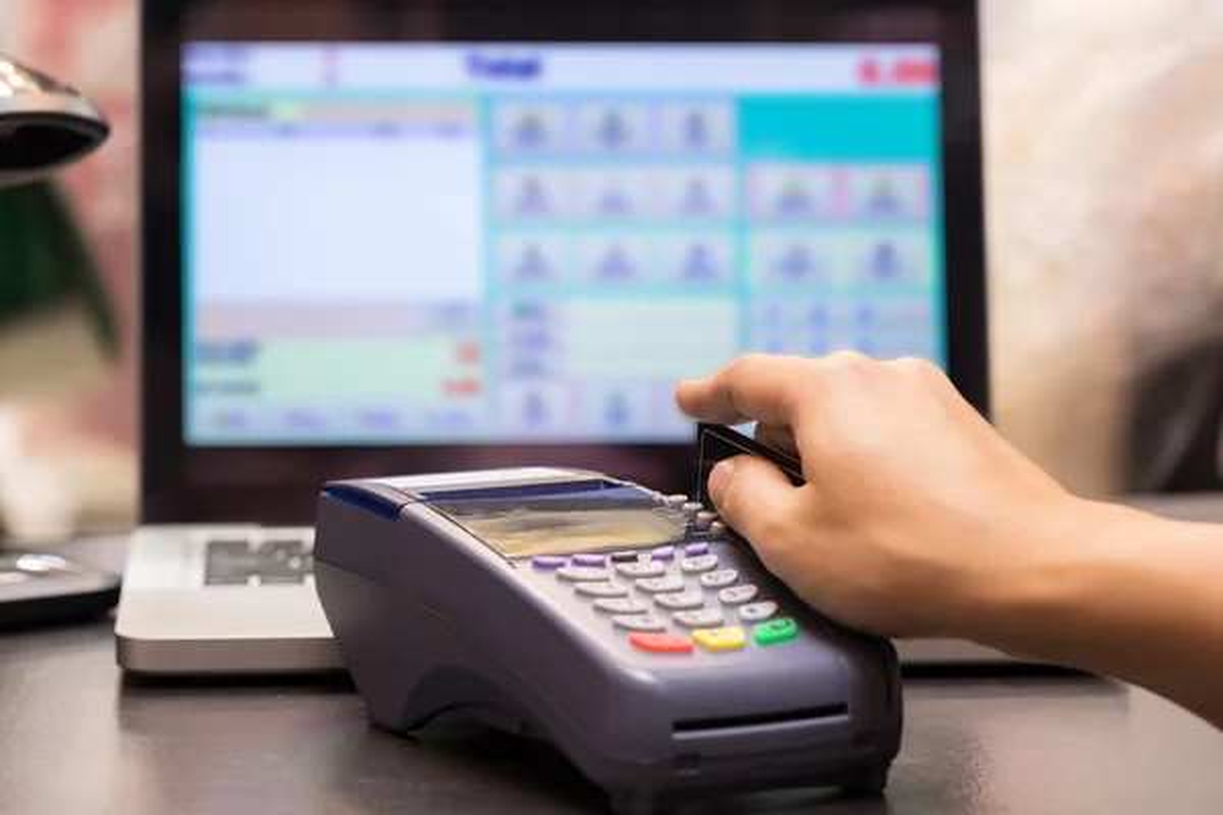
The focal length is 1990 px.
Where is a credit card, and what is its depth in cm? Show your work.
Pixel: (736, 447)
Edge pixels: (698, 453), (802, 463)
Size in pixels = √((802 - 698)² + (463 - 453)²) = 104 px
Real size ≈ 3.0 cm
Distance = focal length × real size / size in pixels = 1990 × 3.0 / 104 = 57.4 cm
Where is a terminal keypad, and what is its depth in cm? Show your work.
Pixel: (675, 591)
Edge pixels: (535, 559), (798, 626)
Size in pixels = √((798 - 535)² + (626 - 559)²) = 271 px
Real size ≈ 6.8 cm
Distance = focal length × real size / size in pixels = 1990 × 6.8 / 271 = 49.9 cm
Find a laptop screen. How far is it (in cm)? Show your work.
Pixel: (543, 233)
Edge pixels: (188, 263), (934, 196)
Size in pixels = √((934 - 188)² + (263 - 196)²) = 749 px
Real size ≈ 30.3 cm
Distance = focal length × real size / size in pixels = 1990 × 30.3 / 749 = 80.5 cm
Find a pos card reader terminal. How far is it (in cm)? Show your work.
Pixel: (600, 632)
Edge pixels: (318, 542), (897, 734)
Size in pixels = √((897 - 318)² + (734 - 542)²) = 610 px
Real size ≈ 15.3 cm
Distance = focal length × real size / size in pixels = 1990 × 15.3 / 610 = 49.9 cm
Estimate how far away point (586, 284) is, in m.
0.805
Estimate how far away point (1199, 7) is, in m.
0.993
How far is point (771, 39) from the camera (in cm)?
81.2
